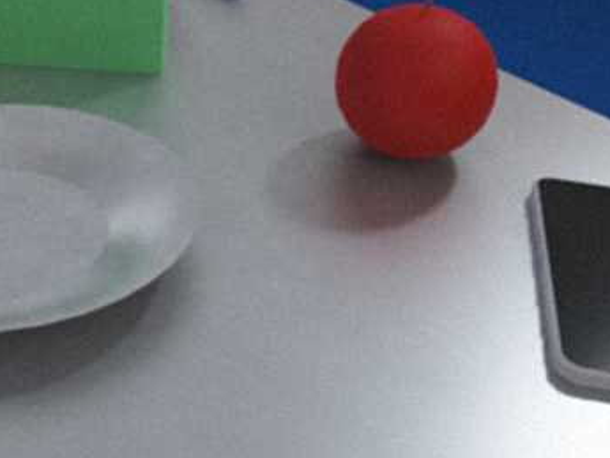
From the lens, the block at pixel (75, 7) is about 0.562 m away.
From the lens, the surface at (317, 324) is about 0.407 m away.
From the lens, the surface at (177, 200) is about 0.440 m away.
From the lens, the surface at (335, 167) is about 0.517 m away.
From the lens, the surface at (414, 73) is about 0.482 m away.
From the lens, the surface at (487, 101) is about 0.501 m away.
The surface at (144, 220) has a depth from the camera of 0.437 m.
From the viewpoint of this photo, the surface at (600, 230) is 0.475 m away.
